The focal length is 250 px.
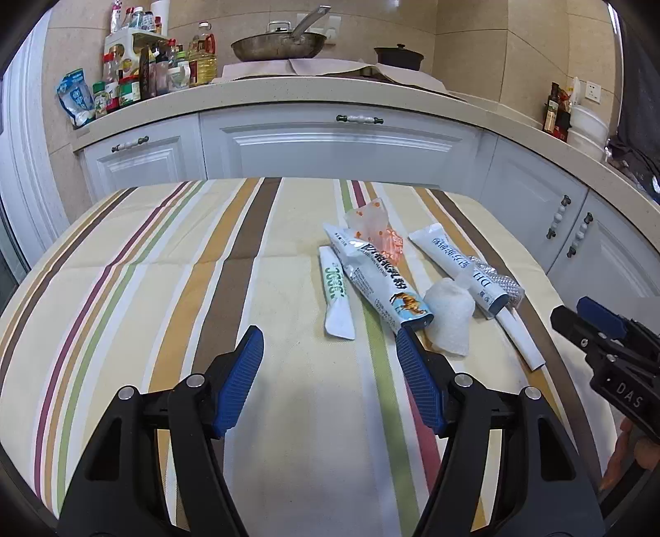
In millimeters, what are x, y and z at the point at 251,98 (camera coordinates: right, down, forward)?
(-179, -379, 462)

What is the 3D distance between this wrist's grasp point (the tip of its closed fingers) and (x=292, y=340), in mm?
56

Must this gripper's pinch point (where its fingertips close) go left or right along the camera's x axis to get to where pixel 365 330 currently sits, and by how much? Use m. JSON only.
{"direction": "right", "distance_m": 0.026}

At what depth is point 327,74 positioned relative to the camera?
0.497 meters

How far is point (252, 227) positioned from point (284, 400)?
202 mm

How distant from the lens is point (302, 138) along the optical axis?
0.566 meters

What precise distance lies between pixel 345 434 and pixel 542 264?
0.652m

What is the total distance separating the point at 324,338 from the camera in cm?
17.9

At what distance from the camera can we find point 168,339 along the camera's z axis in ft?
0.534

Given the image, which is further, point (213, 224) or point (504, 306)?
point (213, 224)

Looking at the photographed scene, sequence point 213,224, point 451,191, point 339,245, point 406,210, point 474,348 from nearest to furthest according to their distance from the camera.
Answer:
point 474,348, point 339,245, point 213,224, point 406,210, point 451,191

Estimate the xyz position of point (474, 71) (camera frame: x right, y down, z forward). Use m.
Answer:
(0.562, -0.761, 0.651)

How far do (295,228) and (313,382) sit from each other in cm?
18.2

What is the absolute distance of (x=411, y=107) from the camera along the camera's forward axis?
0.535 meters

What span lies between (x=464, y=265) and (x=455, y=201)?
0.230 meters

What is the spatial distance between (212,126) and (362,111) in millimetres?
367

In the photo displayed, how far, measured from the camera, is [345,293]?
20.3 centimetres

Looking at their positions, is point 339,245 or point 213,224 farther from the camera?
point 213,224

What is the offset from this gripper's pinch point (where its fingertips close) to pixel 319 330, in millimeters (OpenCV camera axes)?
(-9, 12, 54)

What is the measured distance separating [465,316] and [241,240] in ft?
0.748

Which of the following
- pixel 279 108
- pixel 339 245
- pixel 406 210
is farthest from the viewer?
pixel 279 108

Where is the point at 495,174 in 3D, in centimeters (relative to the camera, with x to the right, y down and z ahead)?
(49.6, -27.9, 61.4)

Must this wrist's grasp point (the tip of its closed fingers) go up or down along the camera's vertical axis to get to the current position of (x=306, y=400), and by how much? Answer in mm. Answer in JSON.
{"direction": "down", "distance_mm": 48}

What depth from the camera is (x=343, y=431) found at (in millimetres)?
128

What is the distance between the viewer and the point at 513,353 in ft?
0.548

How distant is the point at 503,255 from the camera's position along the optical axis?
276mm

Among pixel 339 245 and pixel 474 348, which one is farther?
pixel 339 245
